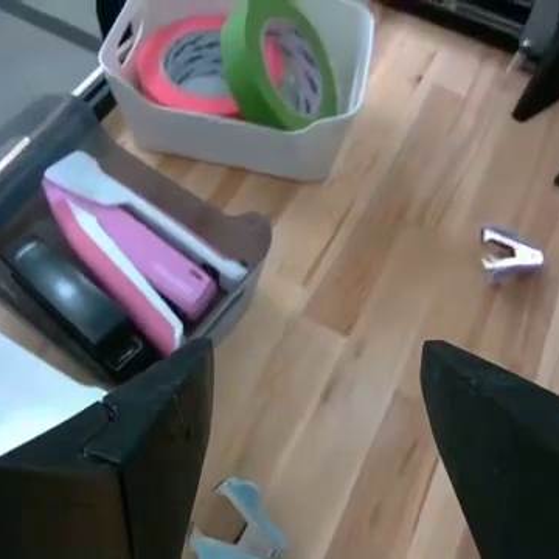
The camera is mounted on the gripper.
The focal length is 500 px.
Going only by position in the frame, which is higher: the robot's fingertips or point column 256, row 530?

The robot's fingertips

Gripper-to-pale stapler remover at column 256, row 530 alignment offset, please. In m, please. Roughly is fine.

0.02 left / 0.18 down

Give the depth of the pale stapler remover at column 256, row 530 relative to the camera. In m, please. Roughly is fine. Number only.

0.29

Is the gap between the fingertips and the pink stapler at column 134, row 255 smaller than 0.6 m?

Yes

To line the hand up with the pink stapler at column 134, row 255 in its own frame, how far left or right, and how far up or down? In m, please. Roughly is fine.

0.11 left / 0.04 down

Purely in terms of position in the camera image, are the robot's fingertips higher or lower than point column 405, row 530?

Higher

